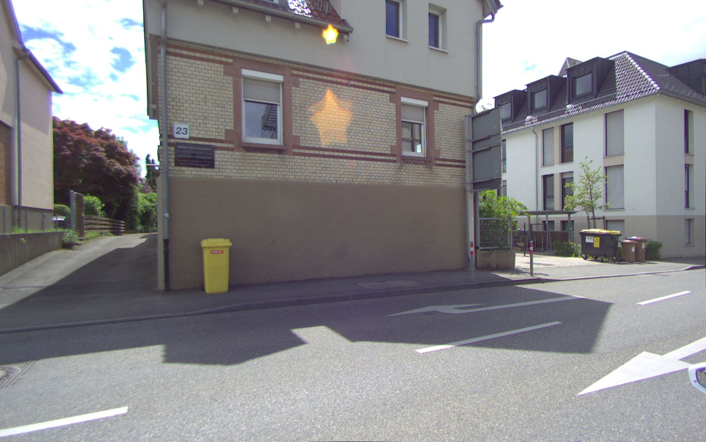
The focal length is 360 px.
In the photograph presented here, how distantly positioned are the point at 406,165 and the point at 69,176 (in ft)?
81.3

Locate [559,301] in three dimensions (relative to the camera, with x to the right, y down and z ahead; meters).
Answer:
(3.95, 1.45, 7.01)

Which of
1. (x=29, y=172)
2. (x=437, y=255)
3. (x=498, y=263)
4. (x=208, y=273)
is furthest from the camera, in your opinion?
(x=29, y=172)

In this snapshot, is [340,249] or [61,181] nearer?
[340,249]

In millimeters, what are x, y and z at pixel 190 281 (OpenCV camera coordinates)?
(-3564, 1204, 7798)

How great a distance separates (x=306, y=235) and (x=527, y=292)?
17.2 ft

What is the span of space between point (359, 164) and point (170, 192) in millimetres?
4634

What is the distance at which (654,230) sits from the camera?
1830 cm

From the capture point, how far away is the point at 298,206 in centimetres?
893

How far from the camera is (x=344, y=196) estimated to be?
9487 mm

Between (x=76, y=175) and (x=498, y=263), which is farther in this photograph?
(x=76, y=175)

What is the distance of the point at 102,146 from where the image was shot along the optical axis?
2633 cm

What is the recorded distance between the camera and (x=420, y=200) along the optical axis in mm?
10626

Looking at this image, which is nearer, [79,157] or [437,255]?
[437,255]

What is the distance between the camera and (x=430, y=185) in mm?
10791

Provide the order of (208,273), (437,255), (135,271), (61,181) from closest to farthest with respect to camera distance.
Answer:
(208,273)
(135,271)
(437,255)
(61,181)

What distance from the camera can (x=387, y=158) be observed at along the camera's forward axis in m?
10.2

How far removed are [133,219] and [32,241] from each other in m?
28.1

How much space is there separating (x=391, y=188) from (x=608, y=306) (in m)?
5.59

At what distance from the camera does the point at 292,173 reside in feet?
29.1

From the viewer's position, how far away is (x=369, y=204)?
982cm

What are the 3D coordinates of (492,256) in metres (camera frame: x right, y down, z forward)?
(4.57, 1.06, 12.05)

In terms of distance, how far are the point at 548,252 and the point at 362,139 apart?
41.4 feet
